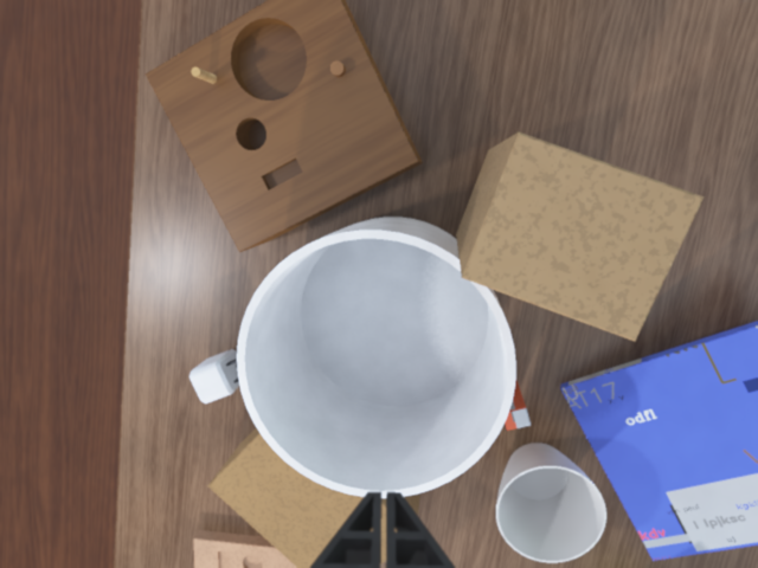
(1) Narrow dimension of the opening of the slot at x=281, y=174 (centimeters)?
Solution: 0.9 cm.
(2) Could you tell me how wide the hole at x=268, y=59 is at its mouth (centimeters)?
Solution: 4.3 cm.
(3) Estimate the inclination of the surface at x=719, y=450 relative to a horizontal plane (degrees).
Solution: 17°.
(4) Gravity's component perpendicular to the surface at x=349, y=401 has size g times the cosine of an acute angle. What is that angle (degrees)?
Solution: 87°.
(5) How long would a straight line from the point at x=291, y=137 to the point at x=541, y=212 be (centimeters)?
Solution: 16.5 cm.
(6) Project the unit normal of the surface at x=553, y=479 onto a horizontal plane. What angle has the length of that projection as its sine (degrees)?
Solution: 0°.
